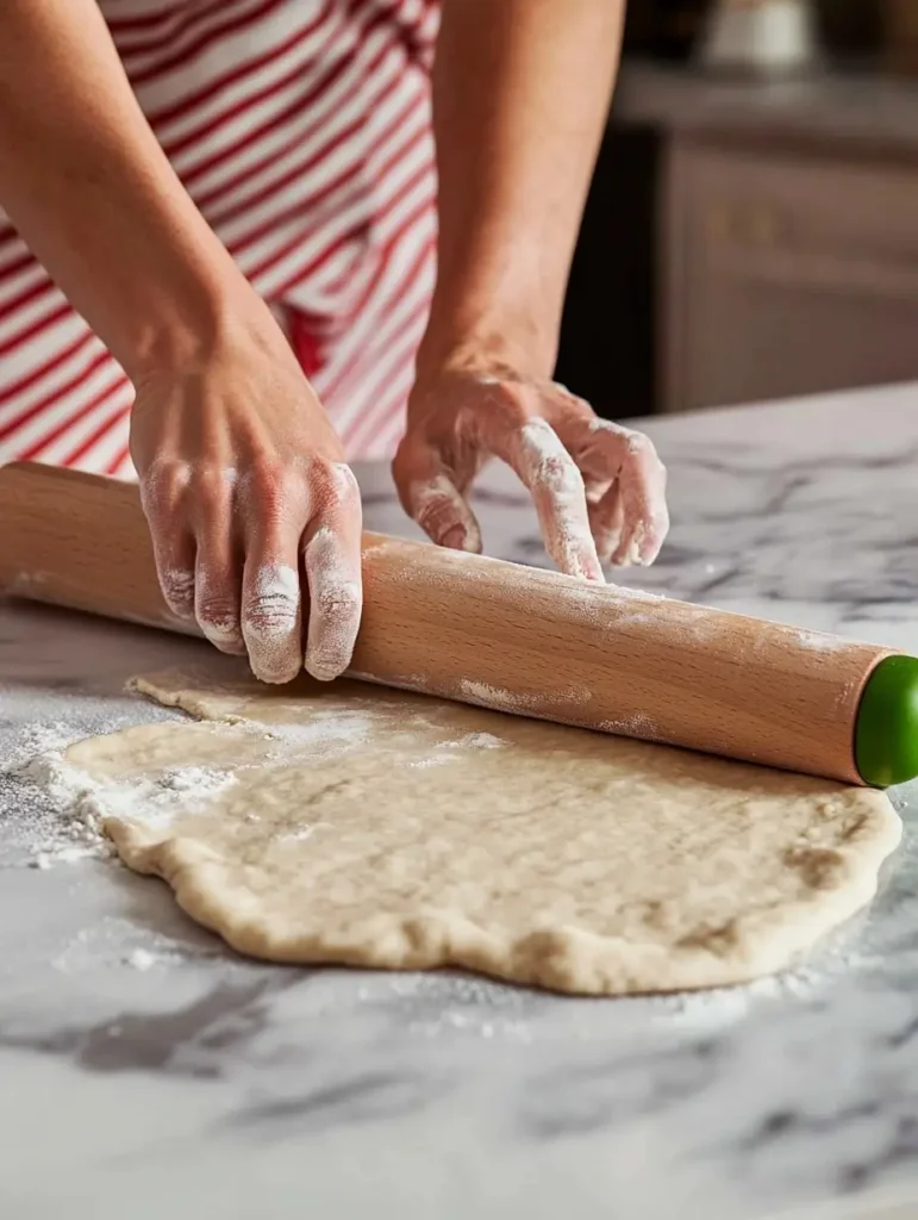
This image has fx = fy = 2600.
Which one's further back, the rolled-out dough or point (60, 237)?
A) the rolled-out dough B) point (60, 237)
B)
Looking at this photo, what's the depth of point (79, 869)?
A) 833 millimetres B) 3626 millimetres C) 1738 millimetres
A)
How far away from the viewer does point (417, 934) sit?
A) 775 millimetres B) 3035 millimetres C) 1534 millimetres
A)
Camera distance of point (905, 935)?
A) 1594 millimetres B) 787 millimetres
B)
